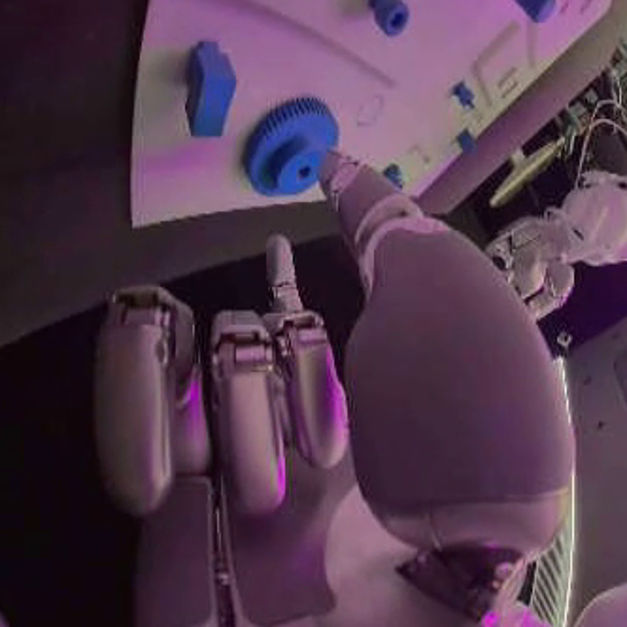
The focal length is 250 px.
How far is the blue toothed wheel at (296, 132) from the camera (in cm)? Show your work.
Physical size ≈ 5.3 cm
Opposite edges: (265, 193), (315, 98)
Size in pixels = √((315 − 265)² + (193 − 98)²) = 107 px
Depth = focal length × physical size / size in pixels = 250 × 5.3 / 107 = 12.4 cm
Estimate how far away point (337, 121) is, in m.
0.152
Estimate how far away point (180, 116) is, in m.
0.087
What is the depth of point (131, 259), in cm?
13.4
